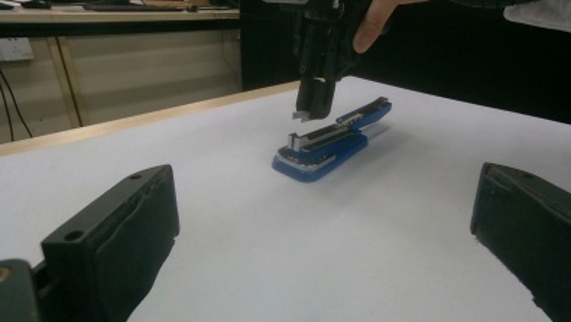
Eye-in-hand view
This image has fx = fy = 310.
1. Where along the depth axis is the stapler at (325, 146), counting from the camera?
A: 14 inches B: 20 inches
A
2. Tell me how far into the scene the strip at (301, 116) sits, measured from the camera.
A: 18 inches B: 13 inches C: 26 inches
B
3. the camera and the spot at pixel (119, 31) less than 30 inches apart?
A: No B: Yes
A
4. For this image, determine the depth of the spot at pixel (113, 93).
A: 57 inches B: 35 inches
A
5. What's the depth of the spot at pixel (219, 220) in this frame?
A: 10 inches B: 2 inches C: 5 inches D: 1 inch
A
